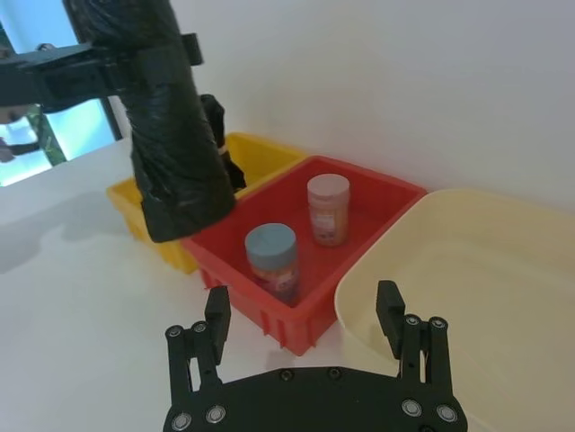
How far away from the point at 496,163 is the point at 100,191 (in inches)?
23.86

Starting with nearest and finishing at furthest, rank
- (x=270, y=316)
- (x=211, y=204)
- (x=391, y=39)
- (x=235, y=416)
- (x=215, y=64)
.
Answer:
1. (x=235, y=416)
2. (x=211, y=204)
3. (x=270, y=316)
4. (x=391, y=39)
5. (x=215, y=64)

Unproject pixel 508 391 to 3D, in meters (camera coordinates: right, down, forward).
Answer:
(0.183, 0.147, 0.292)

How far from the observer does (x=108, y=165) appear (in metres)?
0.700

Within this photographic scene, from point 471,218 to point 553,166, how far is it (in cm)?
9.9

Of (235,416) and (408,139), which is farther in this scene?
(408,139)

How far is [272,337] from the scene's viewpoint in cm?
35.1

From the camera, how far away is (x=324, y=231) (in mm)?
436

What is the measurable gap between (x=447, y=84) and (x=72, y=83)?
0.339 metres

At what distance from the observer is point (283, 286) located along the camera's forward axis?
13.82 inches

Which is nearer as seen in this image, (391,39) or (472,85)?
(472,85)

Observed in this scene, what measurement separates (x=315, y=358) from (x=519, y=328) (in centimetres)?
19.8

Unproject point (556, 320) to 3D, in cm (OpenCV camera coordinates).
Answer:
(25.8, 10.1, 33.7)

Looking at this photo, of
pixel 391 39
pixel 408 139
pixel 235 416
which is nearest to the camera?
pixel 235 416

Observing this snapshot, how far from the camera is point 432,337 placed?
0.466 feet

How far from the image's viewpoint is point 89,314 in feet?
1.330

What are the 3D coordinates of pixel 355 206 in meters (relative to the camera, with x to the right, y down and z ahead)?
(0.093, -0.013, 0.496)

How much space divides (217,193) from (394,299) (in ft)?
0.457

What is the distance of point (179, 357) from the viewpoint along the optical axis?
135 mm

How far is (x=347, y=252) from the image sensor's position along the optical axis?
17.34 inches

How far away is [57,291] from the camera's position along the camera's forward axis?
0.440m

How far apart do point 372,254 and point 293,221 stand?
18.1 centimetres

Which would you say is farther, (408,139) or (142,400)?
(408,139)
